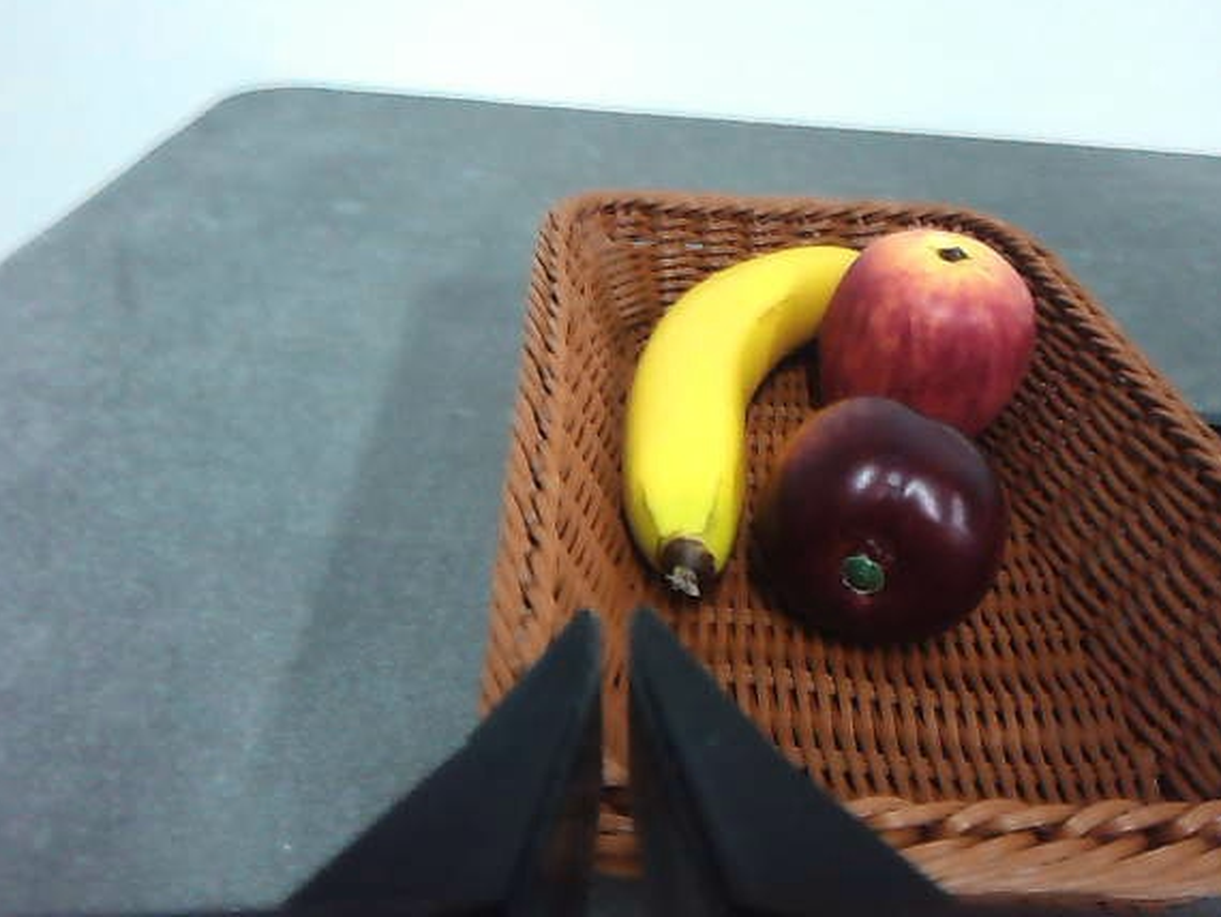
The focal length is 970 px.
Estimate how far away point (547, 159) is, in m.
0.609
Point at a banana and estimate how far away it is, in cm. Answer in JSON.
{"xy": [731, 328], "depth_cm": 33.1}
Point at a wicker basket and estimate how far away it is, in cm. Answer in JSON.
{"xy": [1082, 744], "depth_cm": 24.5}
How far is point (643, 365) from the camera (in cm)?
31.6
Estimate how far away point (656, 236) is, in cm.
39.6
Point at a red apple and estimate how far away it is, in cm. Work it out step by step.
Location: (930, 328)
Endpoints: (832, 303), (1031, 348)
Size in the image = √((1031 − 832)² + (348 − 303)²) = 204 px
Physical size ≈ 6.5 cm
Depth = focal length × physical size / size in the image = 970 × 6.5 / 204 = 30.9 cm
